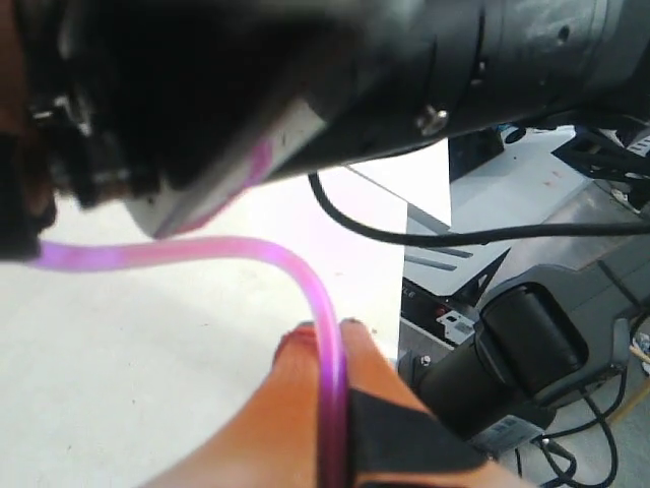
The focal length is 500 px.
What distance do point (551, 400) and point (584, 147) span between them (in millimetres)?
1038

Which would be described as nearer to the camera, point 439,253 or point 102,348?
point 102,348

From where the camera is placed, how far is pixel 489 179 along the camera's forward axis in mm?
1335

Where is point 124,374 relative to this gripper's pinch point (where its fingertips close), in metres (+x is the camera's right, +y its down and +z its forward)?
(-0.147, 0.079, 0.247)

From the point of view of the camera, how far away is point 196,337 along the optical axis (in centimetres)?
41.4

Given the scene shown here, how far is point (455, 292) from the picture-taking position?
1.529 metres

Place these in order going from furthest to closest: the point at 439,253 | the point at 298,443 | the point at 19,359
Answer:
the point at 439,253 > the point at 19,359 > the point at 298,443

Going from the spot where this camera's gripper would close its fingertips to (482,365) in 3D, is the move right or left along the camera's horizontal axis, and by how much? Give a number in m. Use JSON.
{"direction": "right", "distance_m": 0.124}

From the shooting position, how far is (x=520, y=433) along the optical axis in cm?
41.9

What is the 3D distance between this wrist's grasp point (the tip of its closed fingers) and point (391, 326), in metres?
0.426

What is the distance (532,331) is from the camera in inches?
14.69

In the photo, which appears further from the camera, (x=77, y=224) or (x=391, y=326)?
(x=391, y=326)

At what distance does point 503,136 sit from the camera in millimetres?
1278

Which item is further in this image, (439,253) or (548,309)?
(439,253)

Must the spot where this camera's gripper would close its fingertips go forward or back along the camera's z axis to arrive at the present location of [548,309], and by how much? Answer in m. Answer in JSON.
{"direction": "forward", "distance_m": 0.254}

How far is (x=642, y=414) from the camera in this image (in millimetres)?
1844

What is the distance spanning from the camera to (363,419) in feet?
0.246

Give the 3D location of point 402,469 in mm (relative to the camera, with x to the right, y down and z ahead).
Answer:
(10, 30, 61)

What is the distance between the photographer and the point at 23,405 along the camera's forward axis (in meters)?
0.324

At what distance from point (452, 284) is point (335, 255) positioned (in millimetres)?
1000

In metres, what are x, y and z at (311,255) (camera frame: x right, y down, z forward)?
(-0.014, 0.038, 0.551)

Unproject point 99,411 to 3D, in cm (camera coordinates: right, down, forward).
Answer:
(-15.2, 12.8, 34.2)

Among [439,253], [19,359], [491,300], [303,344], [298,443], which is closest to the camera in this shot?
[298,443]

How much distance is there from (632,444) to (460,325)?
30.12 inches

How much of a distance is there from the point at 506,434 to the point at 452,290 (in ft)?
3.621

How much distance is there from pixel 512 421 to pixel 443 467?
0.394 m

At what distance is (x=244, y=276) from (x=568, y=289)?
28.1cm
